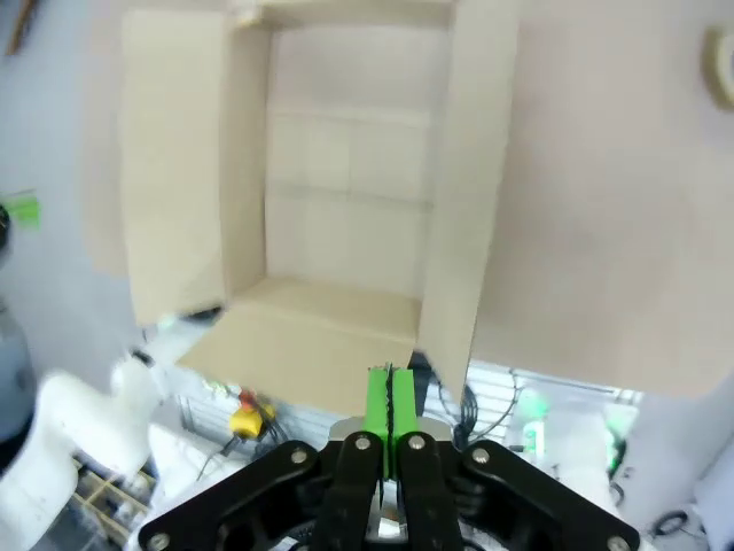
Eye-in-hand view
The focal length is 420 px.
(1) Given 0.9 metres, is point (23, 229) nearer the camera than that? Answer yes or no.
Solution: no
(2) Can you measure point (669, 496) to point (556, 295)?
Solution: 1.9 metres
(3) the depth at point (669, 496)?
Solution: 1.5 metres
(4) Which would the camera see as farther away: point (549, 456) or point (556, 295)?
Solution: point (549, 456)
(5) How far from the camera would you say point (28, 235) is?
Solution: 2.1 metres
